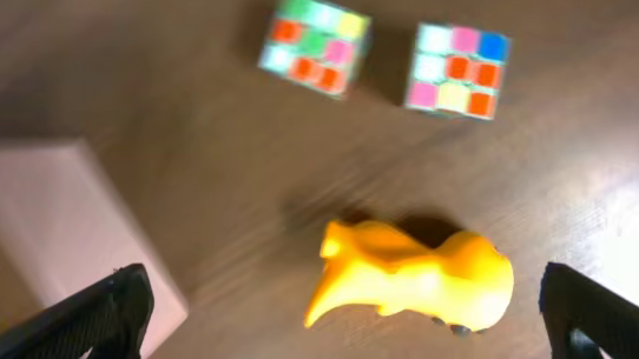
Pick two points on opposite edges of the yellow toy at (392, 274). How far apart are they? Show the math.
Physical size ~ 12.9 cm
Opposite edges: (323, 273), (513, 278)
Apparent size = sqrt((513 - 323)**2 + (278 - 273)**2) = 190 px
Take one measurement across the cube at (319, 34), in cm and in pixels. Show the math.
Physical size ~ 5.7 cm
Opposite edges: (301, 84), (331, 3)
Apparent size = sqrt((331 - 301)**2 + (84 - 3)**2) = 86 px
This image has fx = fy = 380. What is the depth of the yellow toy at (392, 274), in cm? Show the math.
Distance from the camera = focal length * physical size / apparent size = 380 * 12.9 / 190 = 25.8 cm
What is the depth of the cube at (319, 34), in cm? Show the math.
Distance from the camera = focal length * physical size / apparent size = 380 * 5.7 / 86 = 25.2 cm
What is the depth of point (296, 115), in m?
0.319
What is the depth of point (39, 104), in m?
0.343
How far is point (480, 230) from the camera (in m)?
0.308
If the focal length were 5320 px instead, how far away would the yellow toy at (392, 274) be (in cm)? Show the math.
Distance from the camera = focal length * physical size / apparent size = 5320 * 12.9 / 190 = 361.2 cm
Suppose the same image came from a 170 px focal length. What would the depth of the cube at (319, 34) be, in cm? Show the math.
Distance from the camera = focal length * physical size / apparent size = 170 * 5.7 / 86 = 11.3 cm
